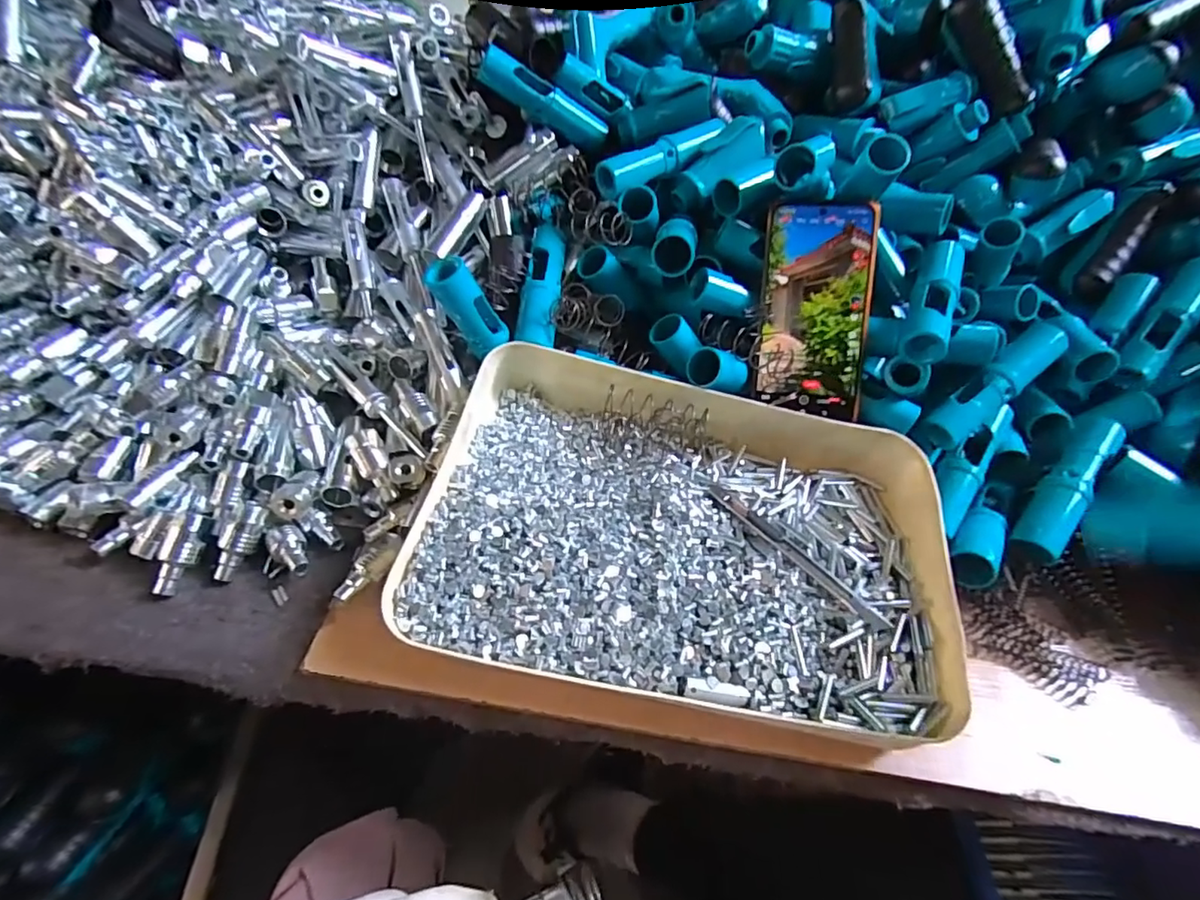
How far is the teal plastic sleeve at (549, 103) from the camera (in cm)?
48.5
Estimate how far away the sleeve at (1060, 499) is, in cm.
40.2
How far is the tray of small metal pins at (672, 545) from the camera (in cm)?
36.5
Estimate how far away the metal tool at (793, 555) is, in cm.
36.9
